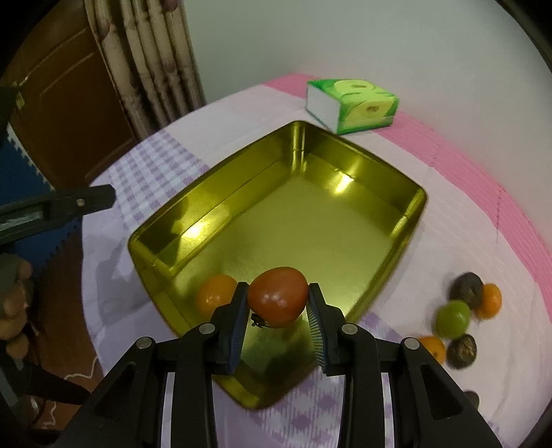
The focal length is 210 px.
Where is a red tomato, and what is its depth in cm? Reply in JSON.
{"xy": [278, 294], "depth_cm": 9.7}
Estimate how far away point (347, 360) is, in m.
0.064
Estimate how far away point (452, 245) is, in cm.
19.0
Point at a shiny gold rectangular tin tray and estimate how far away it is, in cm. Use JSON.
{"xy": [303, 200], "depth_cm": 22.6}
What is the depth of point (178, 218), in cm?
18.9
